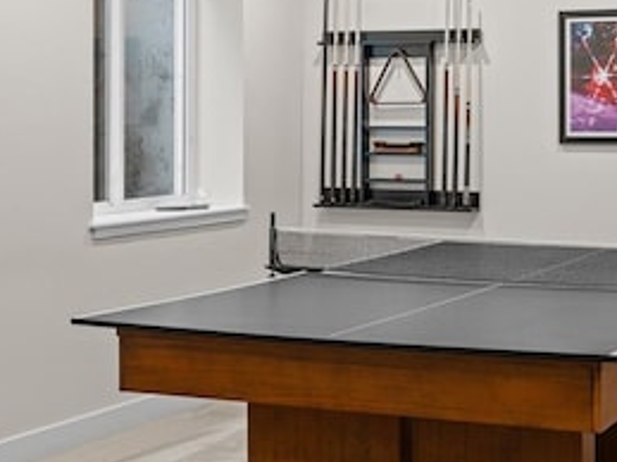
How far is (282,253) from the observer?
17.1 feet

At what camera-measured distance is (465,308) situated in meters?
3.56

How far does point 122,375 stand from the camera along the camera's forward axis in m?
3.39

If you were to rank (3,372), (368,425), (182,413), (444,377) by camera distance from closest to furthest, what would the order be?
(444,377) < (368,425) < (3,372) < (182,413)

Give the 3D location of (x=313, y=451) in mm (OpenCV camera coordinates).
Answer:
(16, 591, 3724)

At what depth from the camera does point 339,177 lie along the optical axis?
676 cm

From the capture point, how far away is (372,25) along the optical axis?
6.69 meters

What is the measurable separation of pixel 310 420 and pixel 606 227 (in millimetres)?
2895

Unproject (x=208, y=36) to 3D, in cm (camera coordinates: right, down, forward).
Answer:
(-47, -92, 645)

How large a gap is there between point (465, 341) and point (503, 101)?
352cm

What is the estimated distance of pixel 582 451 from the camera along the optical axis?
3.36 metres

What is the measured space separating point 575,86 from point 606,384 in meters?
3.54

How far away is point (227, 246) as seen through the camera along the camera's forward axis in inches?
248

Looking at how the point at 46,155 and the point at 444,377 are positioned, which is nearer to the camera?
the point at 444,377

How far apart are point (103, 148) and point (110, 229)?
0.52 m

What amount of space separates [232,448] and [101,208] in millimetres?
1224

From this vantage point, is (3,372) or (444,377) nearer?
(444,377)

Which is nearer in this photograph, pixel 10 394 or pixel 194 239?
pixel 10 394

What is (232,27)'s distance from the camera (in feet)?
21.0

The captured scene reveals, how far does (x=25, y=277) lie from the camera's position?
511cm

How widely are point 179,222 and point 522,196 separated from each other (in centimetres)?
163

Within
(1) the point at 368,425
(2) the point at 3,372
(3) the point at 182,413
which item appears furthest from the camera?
(3) the point at 182,413

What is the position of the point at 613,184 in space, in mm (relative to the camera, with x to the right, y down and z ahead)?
(1399, -211, 6174)
